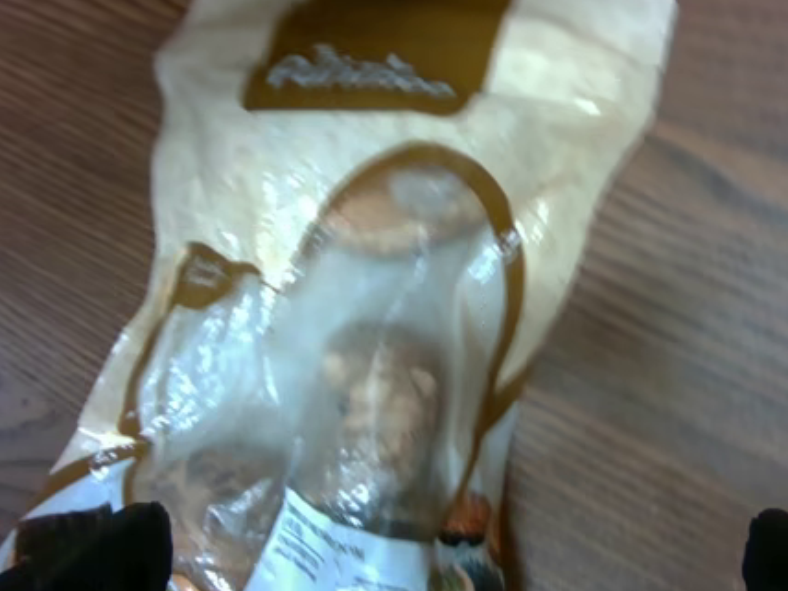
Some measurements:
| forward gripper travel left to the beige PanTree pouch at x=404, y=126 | 0.09 m |
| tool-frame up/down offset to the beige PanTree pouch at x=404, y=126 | 0.05 m up |
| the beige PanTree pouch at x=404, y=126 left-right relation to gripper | Left |
